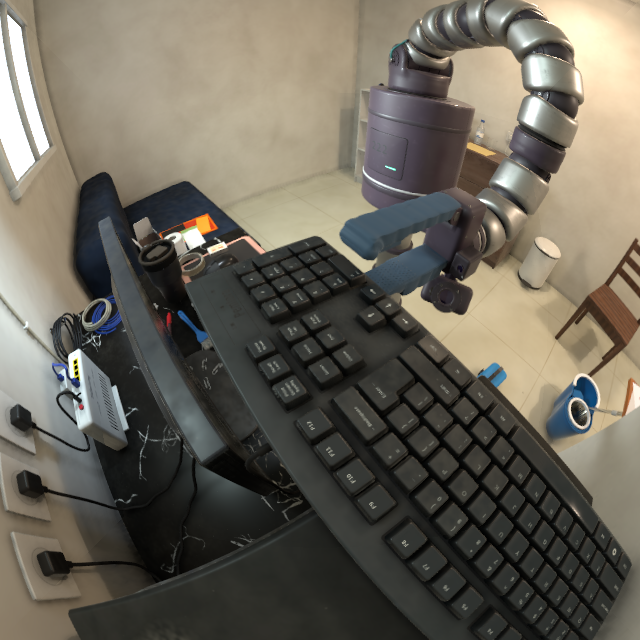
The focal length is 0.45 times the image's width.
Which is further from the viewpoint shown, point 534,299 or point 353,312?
point 534,299

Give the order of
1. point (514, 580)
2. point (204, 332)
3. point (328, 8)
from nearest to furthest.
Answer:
point (514, 580)
point (204, 332)
point (328, 8)

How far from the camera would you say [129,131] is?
59.35 inches

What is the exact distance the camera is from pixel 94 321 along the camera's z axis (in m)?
0.65

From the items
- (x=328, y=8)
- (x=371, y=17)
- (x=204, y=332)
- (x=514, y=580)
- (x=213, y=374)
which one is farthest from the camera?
(x=371, y=17)

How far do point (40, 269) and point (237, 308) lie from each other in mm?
823

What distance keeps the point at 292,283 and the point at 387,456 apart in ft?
0.49

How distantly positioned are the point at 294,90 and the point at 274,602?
3058mm

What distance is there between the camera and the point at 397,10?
4.826 ft

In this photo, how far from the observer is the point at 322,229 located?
2288 millimetres

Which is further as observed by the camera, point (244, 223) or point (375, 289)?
point (244, 223)

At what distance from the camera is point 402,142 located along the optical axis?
593 mm

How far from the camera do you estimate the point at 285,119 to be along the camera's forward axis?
2.29 m

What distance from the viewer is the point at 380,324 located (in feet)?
0.71

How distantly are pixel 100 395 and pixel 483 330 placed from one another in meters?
1.91

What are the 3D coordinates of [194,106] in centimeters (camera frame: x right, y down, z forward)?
(-99.2, -168.7, 170.5)

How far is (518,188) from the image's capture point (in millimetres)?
325

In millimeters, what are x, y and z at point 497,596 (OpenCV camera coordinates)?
(104, 161, 90)

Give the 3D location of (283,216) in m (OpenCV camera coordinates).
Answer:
(-0.320, -0.908, 2.422)

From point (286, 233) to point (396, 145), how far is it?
5.661 feet

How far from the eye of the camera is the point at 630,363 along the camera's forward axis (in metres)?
1.42

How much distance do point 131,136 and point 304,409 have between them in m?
2.43

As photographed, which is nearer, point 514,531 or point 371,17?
point 514,531
